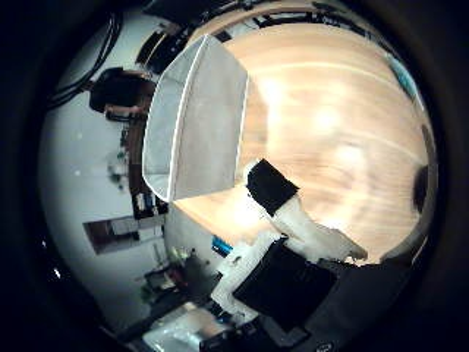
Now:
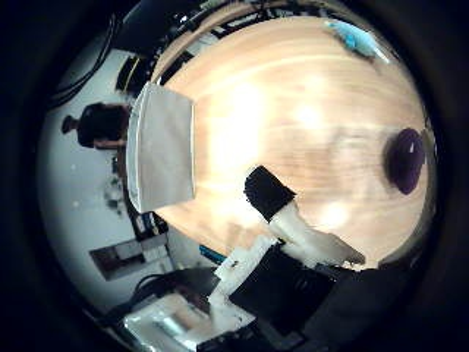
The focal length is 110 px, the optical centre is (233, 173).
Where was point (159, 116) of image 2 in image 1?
[215, 74]
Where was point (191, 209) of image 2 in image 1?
[219, 199]
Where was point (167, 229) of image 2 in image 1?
[167, 211]
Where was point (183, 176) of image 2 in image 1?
[229, 159]
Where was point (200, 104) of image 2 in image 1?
[258, 79]
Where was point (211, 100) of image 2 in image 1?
[277, 78]
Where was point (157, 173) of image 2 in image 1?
[201, 148]
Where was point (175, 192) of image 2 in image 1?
[216, 178]
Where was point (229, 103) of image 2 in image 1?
[302, 87]
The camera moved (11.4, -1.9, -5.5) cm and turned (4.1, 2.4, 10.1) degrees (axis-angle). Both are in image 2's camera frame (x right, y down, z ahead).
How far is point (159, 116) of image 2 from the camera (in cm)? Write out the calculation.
Same point in image 1: (215, 74)
Lens distortion: too large to triangulate
Depth: about 22.1 cm
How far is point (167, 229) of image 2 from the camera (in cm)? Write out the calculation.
Same point in image 1: (167, 211)
Lens distortion: too large to triangulate
Depth: about 227.1 cm
